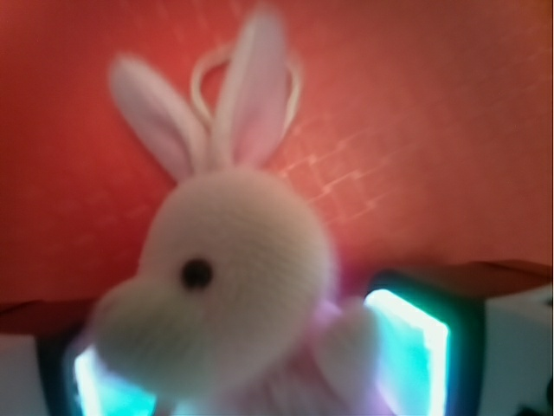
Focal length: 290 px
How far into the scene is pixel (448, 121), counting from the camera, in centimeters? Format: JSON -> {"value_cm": 7.8}
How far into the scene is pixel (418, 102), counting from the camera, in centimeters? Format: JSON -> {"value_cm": 7.8}
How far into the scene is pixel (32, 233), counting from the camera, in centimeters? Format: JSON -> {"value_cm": 7.4}
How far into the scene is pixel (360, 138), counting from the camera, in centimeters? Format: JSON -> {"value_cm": 7.8}
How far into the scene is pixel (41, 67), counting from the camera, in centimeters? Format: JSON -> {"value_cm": 7.4}
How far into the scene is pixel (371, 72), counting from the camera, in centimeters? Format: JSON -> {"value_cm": 7.8}
